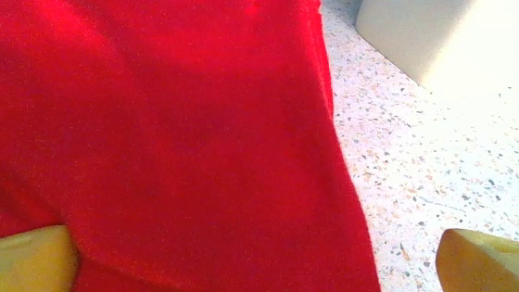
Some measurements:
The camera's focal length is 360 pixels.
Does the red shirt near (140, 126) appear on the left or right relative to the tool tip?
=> Left
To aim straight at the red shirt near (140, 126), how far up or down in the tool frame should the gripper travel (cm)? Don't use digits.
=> Up: two centimetres
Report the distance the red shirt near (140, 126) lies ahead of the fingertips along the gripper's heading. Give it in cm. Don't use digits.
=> Three centimetres
